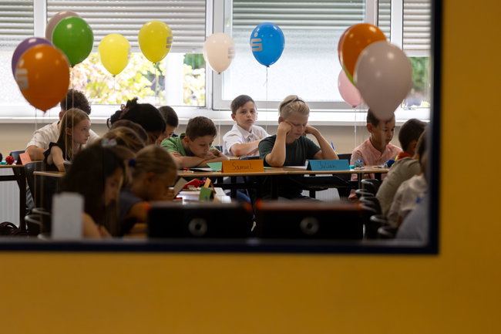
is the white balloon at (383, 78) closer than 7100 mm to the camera yes
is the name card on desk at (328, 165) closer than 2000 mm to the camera no
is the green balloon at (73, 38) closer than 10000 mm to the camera yes
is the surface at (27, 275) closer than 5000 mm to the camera yes
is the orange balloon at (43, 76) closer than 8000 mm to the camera yes
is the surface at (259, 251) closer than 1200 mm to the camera no
